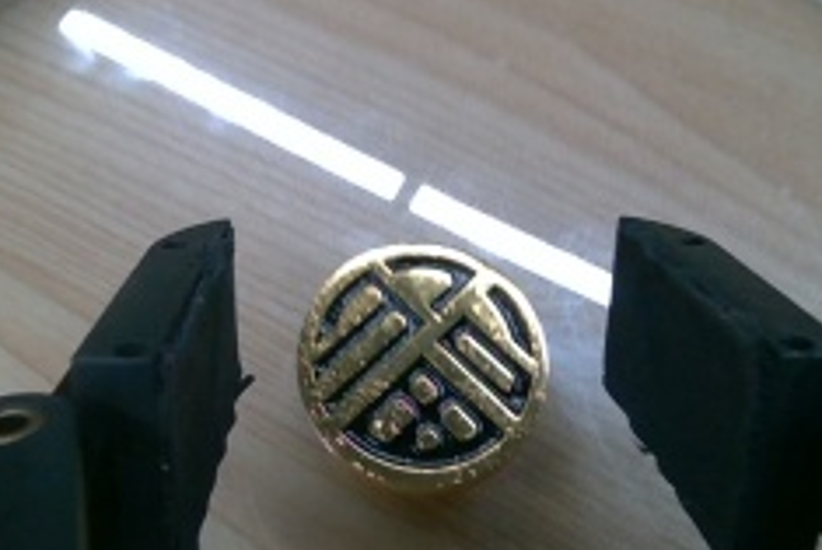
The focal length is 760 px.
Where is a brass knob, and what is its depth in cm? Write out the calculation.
Pixel: (424, 366)
Edges: (309, 312), (528, 422)
Span in pixels = sqrt((528 - 309)^2 + (422 - 312)^2) = 245 px
Physical span: about 3.8 cm
Depth = focal length * physical span / span in pixels = 760 * 3.8 / 245 = 11.8 cm
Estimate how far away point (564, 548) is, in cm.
11.6
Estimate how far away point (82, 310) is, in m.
0.135
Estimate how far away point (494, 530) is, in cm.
11.7
